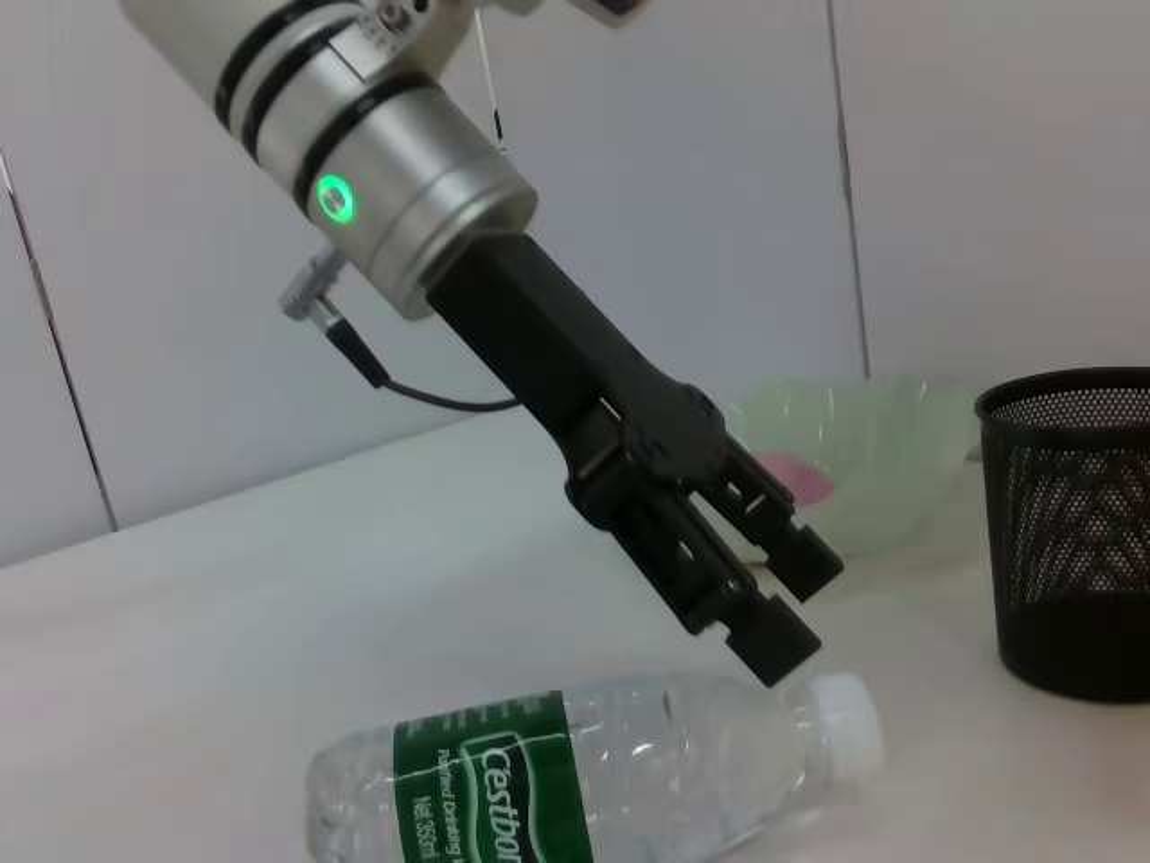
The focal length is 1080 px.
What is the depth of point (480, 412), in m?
1.039
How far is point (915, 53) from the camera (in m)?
0.634
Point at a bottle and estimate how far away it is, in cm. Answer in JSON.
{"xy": [672, 768], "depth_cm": 33.8}
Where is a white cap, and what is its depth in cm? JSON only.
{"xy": [849, 718], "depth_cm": 34.9}
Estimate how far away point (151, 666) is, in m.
0.581
